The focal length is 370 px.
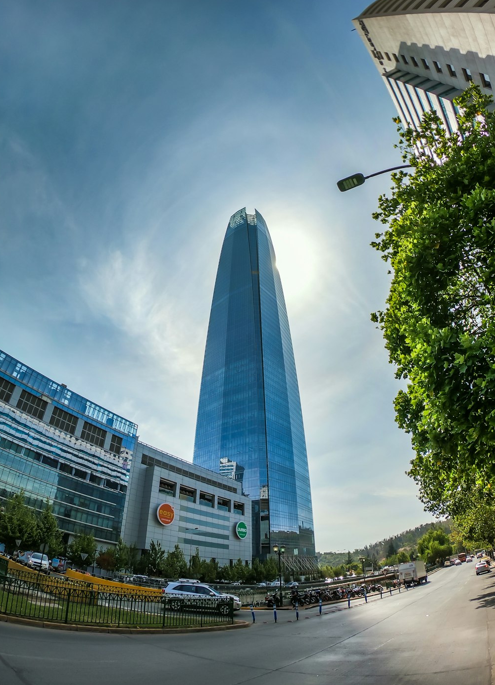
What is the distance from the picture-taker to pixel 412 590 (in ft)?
154

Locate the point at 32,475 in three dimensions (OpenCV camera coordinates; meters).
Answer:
(-33.98, 21.03, 58.40)

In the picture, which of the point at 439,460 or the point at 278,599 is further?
the point at 278,599

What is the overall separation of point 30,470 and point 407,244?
65631 mm

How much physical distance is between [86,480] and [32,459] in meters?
10.5

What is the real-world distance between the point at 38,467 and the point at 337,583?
5962 cm

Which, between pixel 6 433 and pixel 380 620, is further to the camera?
pixel 6 433

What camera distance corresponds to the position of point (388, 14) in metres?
37.6

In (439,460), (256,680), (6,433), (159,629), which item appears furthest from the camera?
(6,433)

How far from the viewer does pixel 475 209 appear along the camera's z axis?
25.7 ft

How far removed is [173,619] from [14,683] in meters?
14.1

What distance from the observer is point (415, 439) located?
11856 mm

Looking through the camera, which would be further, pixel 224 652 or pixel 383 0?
pixel 383 0

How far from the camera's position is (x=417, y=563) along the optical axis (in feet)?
194

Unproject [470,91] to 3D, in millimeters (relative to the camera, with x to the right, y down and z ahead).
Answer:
(6693, -7546, 11052)

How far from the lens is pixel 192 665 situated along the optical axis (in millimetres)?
9767

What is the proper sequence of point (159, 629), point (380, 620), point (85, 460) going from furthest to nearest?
point (85, 460), point (380, 620), point (159, 629)

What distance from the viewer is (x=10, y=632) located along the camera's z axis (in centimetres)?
1052

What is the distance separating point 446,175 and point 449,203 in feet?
2.28

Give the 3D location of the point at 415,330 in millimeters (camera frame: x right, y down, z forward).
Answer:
(3724, -259, 8190)

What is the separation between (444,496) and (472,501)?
2427cm

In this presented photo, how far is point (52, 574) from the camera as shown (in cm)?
3071

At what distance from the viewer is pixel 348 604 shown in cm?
3358
